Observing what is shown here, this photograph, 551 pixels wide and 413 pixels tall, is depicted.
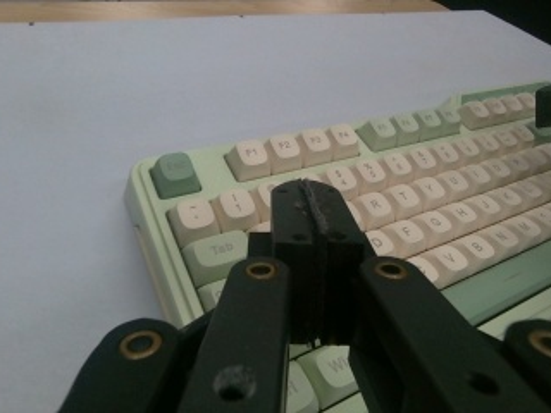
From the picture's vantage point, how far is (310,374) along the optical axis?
125mm

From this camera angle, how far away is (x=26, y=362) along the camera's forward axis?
0.136 meters

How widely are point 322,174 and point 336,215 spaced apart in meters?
0.099

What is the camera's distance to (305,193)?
0.339 feet

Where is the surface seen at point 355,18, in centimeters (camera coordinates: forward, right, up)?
(45.1, 9.6, 22.7)

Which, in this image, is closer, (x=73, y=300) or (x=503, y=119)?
(x=73, y=300)

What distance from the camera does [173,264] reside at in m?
0.146

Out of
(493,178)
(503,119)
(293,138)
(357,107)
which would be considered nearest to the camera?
(293,138)

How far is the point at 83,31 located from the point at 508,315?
1.199 ft

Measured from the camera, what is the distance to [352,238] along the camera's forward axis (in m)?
0.080

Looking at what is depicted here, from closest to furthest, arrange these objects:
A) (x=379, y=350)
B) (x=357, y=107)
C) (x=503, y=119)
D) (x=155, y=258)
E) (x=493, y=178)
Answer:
(x=379, y=350) → (x=155, y=258) → (x=493, y=178) → (x=503, y=119) → (x=357, y=107)

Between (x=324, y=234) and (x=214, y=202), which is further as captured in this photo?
(x=214, y=202)

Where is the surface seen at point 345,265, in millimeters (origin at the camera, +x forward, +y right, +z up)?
(80, 15, -13)

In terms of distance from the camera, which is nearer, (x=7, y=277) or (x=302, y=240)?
(x=302, y=240)

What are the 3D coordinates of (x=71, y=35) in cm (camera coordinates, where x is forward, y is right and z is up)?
(30.9, -17.3, 14.5)

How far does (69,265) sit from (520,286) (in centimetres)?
20.3

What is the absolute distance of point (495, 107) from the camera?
26.2 centimetres

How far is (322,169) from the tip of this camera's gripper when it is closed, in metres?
0.090

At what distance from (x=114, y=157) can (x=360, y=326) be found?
0.189m

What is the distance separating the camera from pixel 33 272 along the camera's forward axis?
0.527ft

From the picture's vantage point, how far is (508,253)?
0.183 meters

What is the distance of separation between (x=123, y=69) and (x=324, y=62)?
0.593ft

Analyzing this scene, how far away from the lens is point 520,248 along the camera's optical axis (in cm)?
18.8

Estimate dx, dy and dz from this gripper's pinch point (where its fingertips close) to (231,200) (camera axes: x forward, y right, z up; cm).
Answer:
(5.0, -2.5, 0.5)

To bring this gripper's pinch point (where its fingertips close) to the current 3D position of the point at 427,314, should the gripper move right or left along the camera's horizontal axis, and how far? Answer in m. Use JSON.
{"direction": "right", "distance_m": 0.019}

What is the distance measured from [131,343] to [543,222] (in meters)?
0.215

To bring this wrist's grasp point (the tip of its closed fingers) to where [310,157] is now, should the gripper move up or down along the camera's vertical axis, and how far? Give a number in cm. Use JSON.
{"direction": "up", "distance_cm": 2.8}
